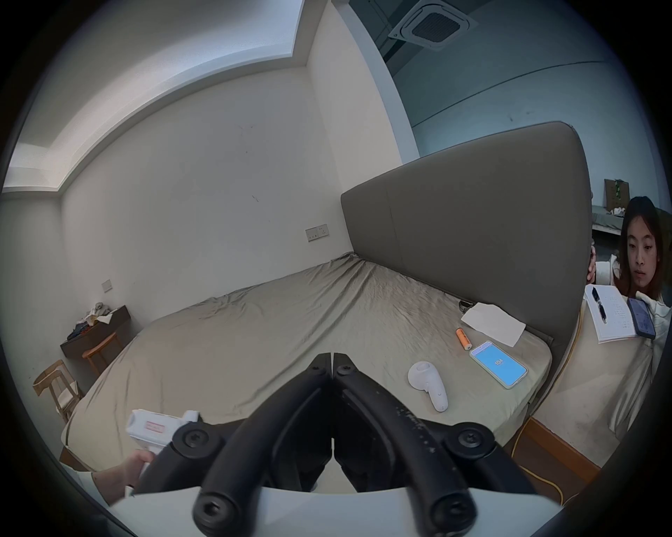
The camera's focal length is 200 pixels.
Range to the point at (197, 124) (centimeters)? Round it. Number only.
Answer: 110
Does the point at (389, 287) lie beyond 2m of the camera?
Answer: no
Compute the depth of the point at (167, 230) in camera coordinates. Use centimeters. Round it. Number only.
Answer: 122
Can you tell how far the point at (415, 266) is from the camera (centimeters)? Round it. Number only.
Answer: 83
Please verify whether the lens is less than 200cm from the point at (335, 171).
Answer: yes
